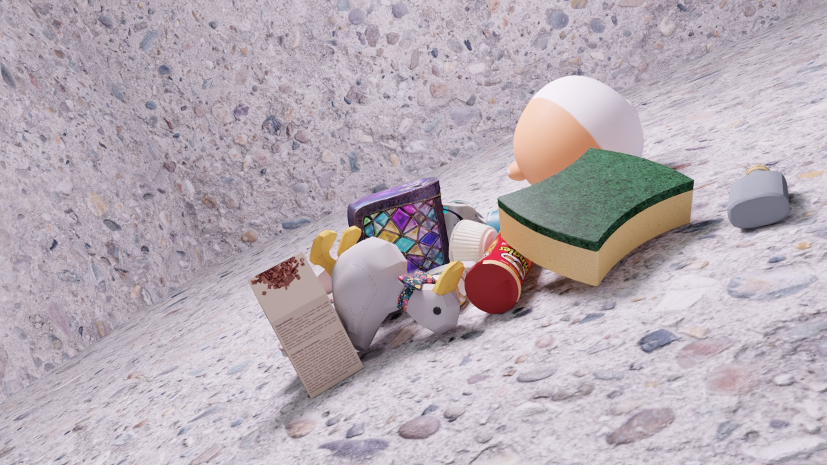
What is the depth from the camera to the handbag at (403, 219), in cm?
114.8
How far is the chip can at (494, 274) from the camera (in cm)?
98.5
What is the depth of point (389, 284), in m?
0.907
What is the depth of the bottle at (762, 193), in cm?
84.7
